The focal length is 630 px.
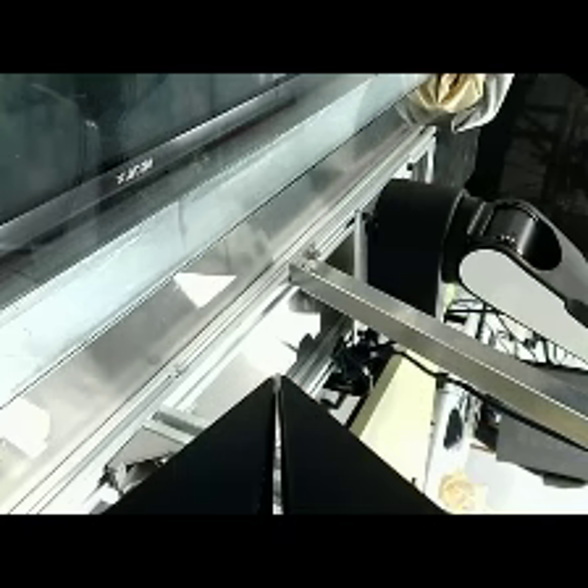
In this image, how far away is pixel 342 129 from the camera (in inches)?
20.36

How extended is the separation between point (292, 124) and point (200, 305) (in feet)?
0.484

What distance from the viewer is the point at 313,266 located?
47.3 centimetres

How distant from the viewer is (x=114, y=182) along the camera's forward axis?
0.293 metres

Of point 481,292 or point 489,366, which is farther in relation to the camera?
point 481,292

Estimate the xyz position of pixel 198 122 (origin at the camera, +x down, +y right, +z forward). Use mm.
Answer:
(-99, -41, 341)

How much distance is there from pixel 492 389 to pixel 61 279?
25.6cm

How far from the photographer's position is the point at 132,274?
321 millimetres

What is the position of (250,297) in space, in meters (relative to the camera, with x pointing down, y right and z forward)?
(-0.004, -0.016, 0.441)

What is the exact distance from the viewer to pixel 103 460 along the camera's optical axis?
1.047 feet

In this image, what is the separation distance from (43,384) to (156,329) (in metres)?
0.080

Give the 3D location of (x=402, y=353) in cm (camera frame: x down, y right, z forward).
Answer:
(6.0, 15.8, 77.2)

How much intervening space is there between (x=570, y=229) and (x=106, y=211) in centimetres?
143.2

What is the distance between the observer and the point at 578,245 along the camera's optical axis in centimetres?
148.6

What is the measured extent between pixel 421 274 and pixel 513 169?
42.36 inches

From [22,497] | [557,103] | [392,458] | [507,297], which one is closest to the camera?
[22,497]

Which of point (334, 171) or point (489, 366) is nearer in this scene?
point (489, 366)

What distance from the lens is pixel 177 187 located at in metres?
0.338

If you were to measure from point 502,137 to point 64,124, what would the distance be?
4.801 ft

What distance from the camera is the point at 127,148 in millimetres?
296

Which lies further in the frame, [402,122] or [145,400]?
[402,122]

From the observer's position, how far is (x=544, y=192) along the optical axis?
1.502 meters

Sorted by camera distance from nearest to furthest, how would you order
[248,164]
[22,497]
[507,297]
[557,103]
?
1. [22,497]
2. [248,164]
3. [507,297]
4. [557,103]
